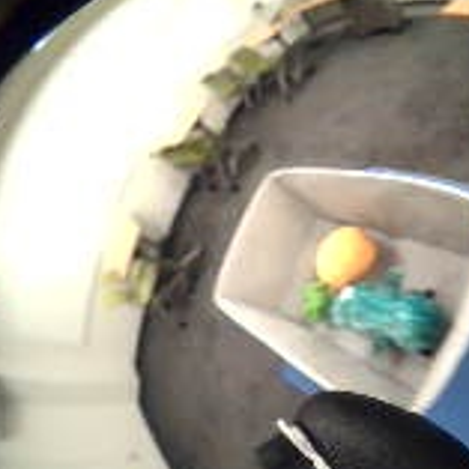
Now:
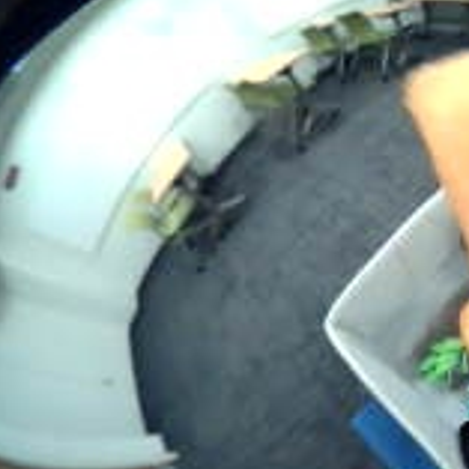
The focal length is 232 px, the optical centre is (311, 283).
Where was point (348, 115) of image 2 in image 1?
[265, 143]
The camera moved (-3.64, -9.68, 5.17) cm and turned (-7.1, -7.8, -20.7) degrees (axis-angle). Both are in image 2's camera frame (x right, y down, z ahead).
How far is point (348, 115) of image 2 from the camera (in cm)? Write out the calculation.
Same point in image 1: (265, 143)
Lens distortion: too large to triangulate
Estimated depth ≈ 190.1 cm
